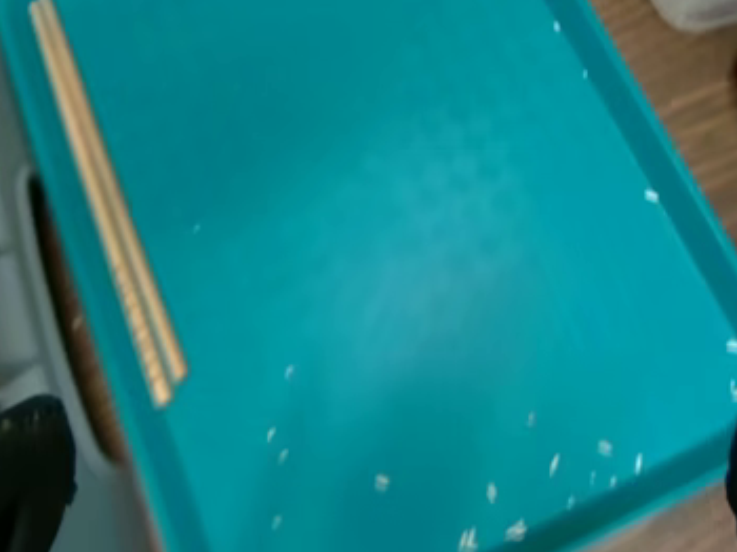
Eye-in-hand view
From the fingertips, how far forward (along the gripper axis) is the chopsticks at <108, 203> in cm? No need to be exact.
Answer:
25 cm.
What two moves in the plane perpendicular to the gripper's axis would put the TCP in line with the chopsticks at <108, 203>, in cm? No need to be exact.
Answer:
15 cm left, 9 cm down.
